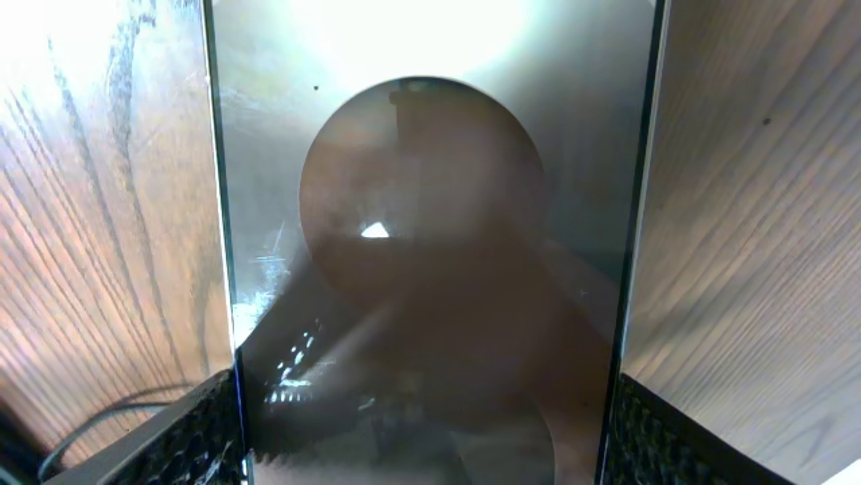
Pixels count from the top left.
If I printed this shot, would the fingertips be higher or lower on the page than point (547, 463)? higher
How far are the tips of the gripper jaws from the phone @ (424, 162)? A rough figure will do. ~5 cm
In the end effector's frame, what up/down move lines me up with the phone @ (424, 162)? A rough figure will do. 5 cm up
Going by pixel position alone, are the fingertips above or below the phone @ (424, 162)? below
